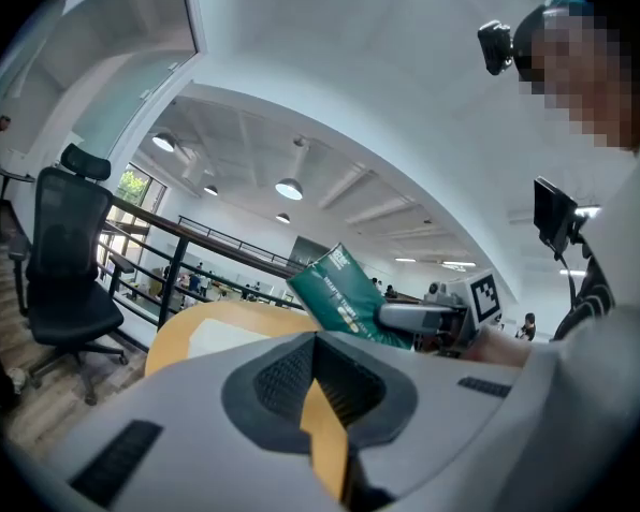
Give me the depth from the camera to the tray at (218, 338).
Roughly 26.0 centimeters.

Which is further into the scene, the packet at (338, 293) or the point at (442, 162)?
The point at (442, 162).

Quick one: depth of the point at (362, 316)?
Roughly 17.5 centimeters.

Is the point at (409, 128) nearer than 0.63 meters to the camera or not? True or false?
False.

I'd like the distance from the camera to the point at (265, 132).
Roughly 267.5 centimeters.

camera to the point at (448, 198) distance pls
Roughly 132.0 centimeters.

